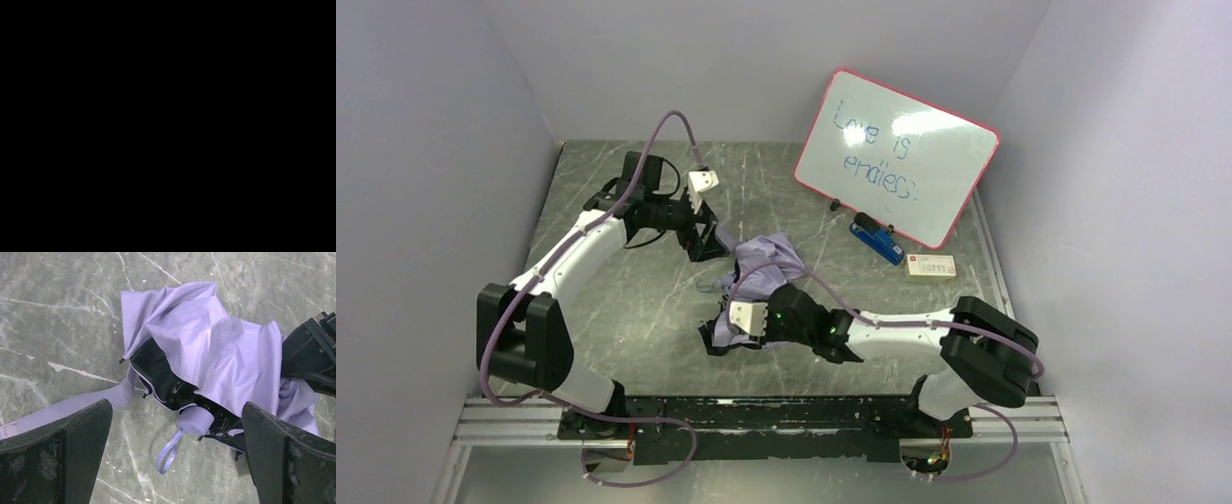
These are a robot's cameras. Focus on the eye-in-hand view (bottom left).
What distance separates the loop strap located at (168,449) from the camera? Use a full sentence. -> The scene depth at the loop strap located at (168,449) is 0.31 metres.
What distance separates the stubby lavender handle located at (195,420) from the camera? Use a full sentence. -> The scene depth at the stubby lavender handle located at (195,420) is 0.25 metres.
Right or left: which way to slide the gripper toward the stubby lavender handle located at (195,420)? Use a full sentence. -> Horizontally, the stubby lavender handle located at (195,420) is offset from the gripper to the right.
Does the loop strap located at (168,449) lie left or right of the jaws? Use a full sentence. -> Aligning the TCP with the loop strap located at (168,449) requires a shift to the left.
